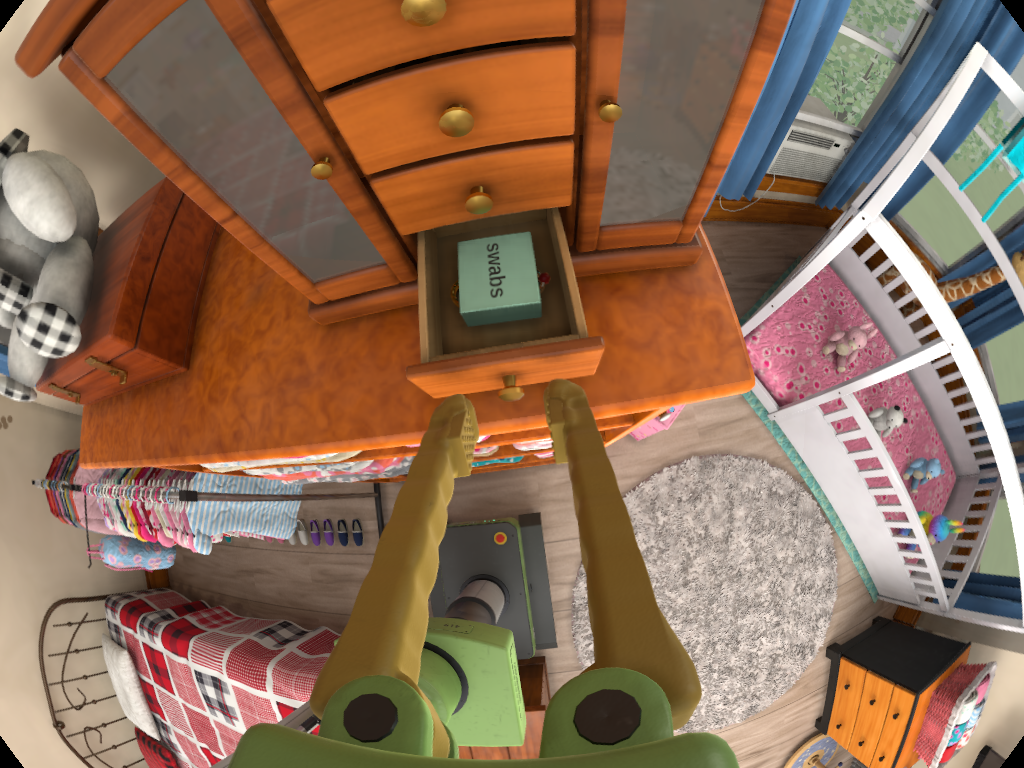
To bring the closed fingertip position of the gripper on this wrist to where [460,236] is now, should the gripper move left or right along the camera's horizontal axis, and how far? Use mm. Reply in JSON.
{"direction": "left", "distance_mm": 35}

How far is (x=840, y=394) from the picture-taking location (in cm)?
100.2

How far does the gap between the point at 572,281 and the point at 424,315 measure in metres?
0.08

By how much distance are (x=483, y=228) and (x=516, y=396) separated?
4.99 inches

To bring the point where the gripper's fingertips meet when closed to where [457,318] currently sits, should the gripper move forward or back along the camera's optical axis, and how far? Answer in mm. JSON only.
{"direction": "forward", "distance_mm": 57}

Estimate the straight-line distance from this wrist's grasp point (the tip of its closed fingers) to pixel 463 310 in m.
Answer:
0.07

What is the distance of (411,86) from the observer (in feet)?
0.35

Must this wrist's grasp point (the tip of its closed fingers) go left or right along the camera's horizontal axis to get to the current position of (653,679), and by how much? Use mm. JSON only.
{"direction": "right", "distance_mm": 22}

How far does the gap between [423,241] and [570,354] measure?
114 millimetres

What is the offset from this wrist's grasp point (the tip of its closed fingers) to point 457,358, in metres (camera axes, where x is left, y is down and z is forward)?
(0.026, -0.027, 0.009)

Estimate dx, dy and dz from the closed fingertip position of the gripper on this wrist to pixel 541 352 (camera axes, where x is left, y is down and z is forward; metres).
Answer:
(-0.015, -0.029, 0.005)

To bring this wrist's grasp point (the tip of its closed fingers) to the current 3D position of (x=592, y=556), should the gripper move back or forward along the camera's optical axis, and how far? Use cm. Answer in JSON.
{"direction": "back", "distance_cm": 10.1}

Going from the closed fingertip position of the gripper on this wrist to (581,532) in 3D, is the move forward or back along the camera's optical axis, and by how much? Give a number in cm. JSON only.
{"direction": "back", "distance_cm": 9.2}

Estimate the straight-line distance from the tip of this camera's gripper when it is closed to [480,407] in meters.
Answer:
0.08

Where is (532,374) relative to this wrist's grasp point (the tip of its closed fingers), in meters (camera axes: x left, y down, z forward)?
(-0.012, -0.019, 0.030)

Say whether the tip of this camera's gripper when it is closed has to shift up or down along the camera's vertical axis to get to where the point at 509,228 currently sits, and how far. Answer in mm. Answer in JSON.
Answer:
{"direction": "up", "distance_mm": 121}

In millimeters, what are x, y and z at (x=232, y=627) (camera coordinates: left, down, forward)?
(1342, 1169, 1168)

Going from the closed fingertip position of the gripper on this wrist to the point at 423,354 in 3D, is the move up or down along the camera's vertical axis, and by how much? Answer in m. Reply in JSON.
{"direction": "up", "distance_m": 0.030}

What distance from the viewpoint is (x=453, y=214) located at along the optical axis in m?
0.19

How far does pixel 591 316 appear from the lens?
0.855ft
